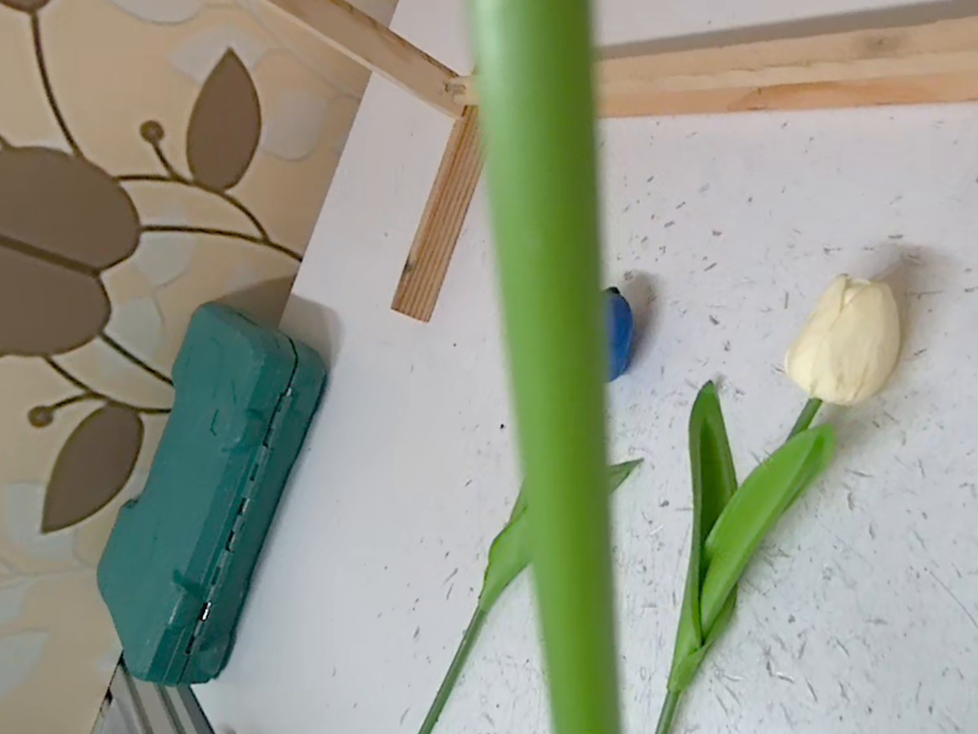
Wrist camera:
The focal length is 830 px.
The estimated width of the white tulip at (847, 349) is 0.032 m.
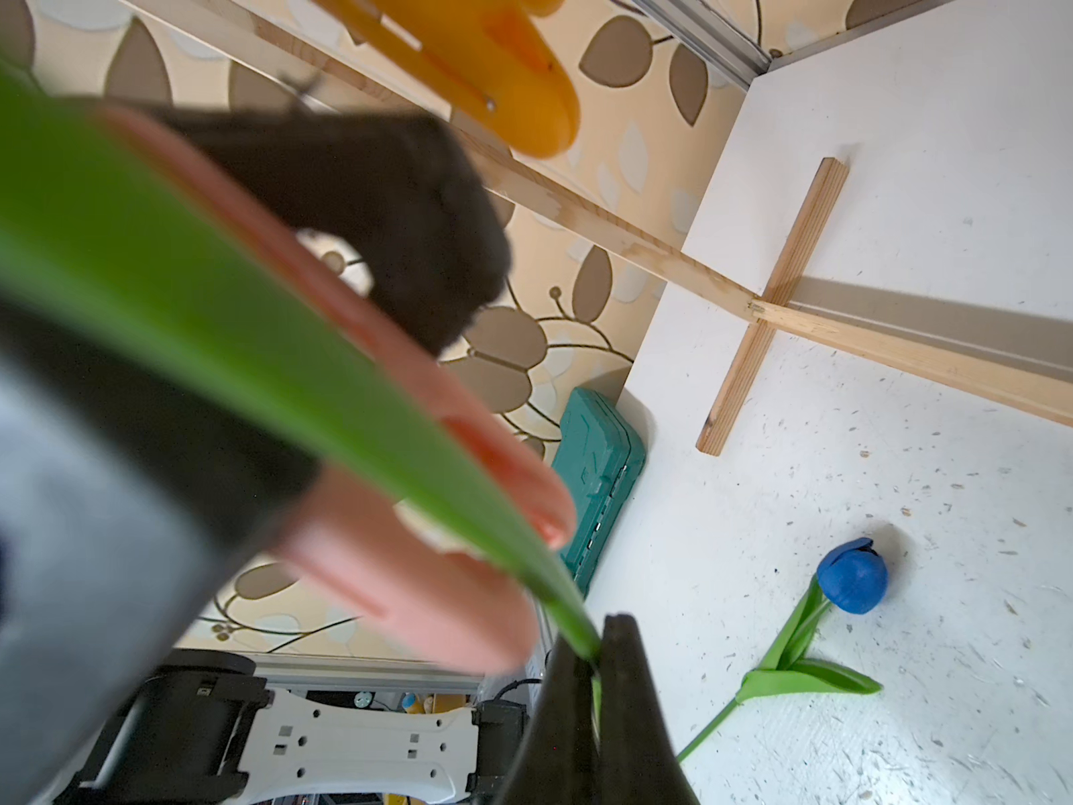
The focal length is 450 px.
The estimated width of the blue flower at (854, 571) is 0.039 m.
